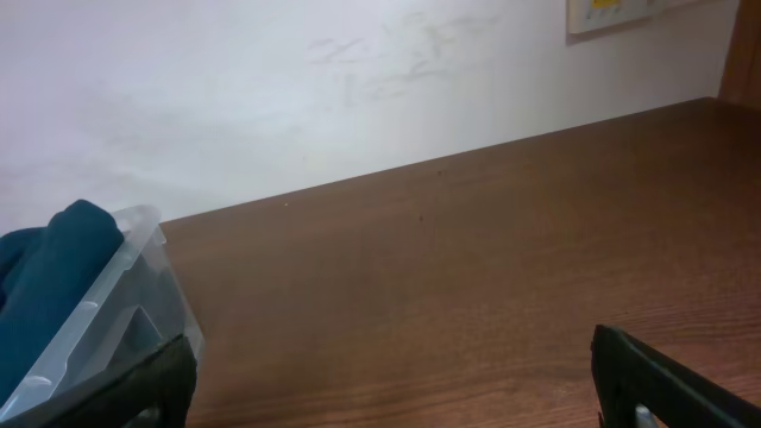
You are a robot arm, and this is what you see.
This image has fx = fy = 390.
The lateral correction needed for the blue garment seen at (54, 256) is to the left.
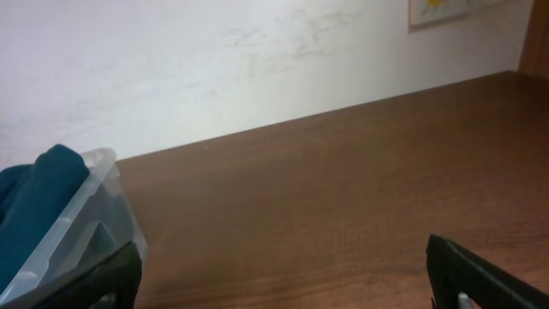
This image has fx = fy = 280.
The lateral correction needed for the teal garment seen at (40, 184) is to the left.
